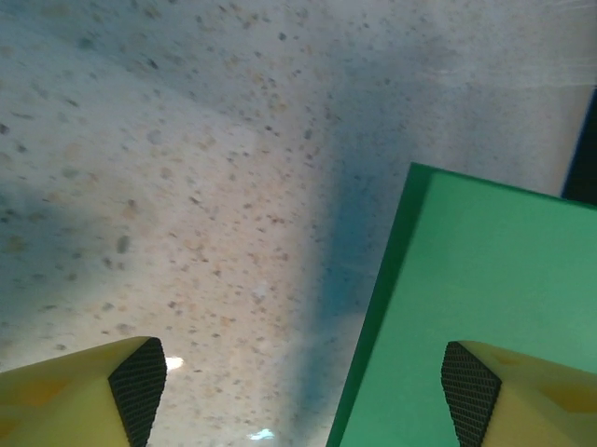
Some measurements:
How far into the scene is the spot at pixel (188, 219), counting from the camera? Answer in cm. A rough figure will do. 12
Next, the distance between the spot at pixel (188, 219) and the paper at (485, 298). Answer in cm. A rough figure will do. 11
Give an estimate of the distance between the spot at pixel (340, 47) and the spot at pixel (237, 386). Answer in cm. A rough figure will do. 16
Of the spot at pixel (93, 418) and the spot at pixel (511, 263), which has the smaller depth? spot at pixel (93, 418)
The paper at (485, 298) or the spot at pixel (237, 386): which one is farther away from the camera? spot at pixel (237, 386)
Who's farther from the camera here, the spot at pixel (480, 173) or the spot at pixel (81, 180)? spot at pixel (480, 173)
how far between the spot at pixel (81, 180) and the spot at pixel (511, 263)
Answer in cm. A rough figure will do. 14
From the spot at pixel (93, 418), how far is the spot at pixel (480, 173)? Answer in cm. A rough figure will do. 33
